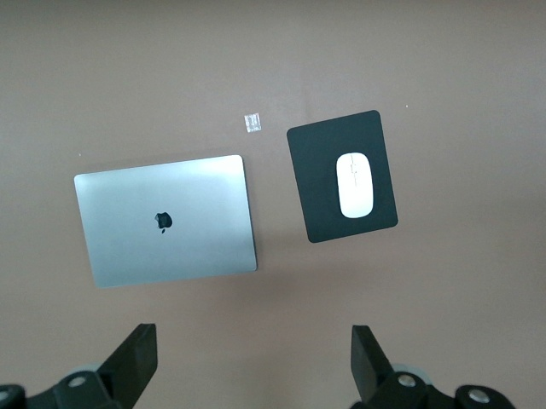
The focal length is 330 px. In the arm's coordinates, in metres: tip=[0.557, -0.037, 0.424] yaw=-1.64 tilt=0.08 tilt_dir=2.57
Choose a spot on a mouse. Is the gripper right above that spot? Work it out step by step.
Mouse: at (355, 185)
Where the gripper would land: (279, 205)
Offset right in the picture ≈ 0.131 m
Offset up in the picture ≈ 0.034 m
Picture right, in the arm's axes = (cos(yaw), sin(yaw)) = (cos(-1.64), sin(-1.64)) = (-0.069, -0.998)
Picture up, in the arm's axes = (-sin(yaw), cos(yaw)) = (0.998, -0.069)
Move = offset right × picture right + offset up × picture up = 0.131 × (-0.069, -0.998) + 0.034 × (0.998, -0.069) = (0.025, -0.133) m
Target = tip + move = (0.557, -0.037) + (0.025, -0.133) = (0.582, -0.170) m
Distance to move = √(0.025² + (-0.133)²) = 0.135 m
Lined up (within 0.02 m)? 0.135 ≥ 0.02, so no
